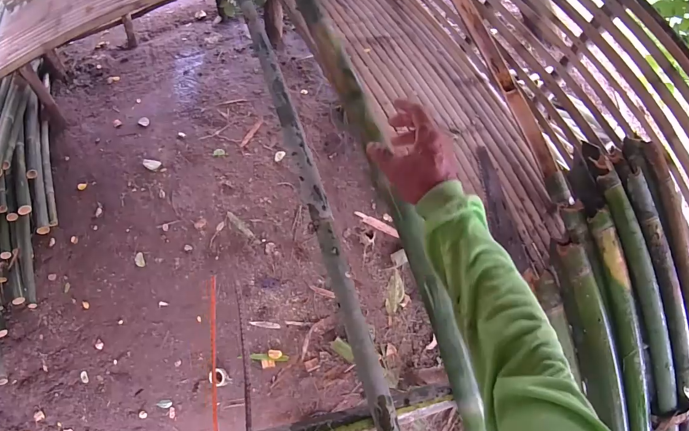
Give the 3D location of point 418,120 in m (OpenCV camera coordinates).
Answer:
(0.085, -0.110, 0.421)

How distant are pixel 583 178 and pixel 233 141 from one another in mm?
1305

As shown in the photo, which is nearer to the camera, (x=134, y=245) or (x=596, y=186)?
(x=596, y=186)

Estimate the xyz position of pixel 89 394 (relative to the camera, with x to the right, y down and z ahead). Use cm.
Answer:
(-88.7, 60.9, 99.2)

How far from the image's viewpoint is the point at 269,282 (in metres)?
1.304

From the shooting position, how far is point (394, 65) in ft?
3.457

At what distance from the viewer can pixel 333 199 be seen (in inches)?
57.72

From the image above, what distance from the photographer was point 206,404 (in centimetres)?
109.2

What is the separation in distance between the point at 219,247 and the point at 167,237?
0.692 ft

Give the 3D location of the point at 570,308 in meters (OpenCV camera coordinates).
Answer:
(0.477, 0.176, 0.670)

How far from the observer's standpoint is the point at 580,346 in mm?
659

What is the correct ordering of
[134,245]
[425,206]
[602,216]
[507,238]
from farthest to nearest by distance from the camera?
[134,245]
[507,238]
[602,216]
[425,206]

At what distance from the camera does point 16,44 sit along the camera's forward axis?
3.238ft

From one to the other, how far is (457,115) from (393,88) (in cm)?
18.7

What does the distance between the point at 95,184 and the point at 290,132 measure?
106.9cm

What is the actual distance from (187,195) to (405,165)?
3.985ft

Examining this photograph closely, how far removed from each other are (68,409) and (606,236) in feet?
5.368

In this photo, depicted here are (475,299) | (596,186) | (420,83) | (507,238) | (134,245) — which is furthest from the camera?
(134,245)

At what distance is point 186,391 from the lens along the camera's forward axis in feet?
3.591

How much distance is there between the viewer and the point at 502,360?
0.315 meters

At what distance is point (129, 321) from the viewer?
116.0cm

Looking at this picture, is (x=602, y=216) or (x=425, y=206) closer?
(x=425, y=206)

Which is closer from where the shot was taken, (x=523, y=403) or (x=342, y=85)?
(x=523, y=403)
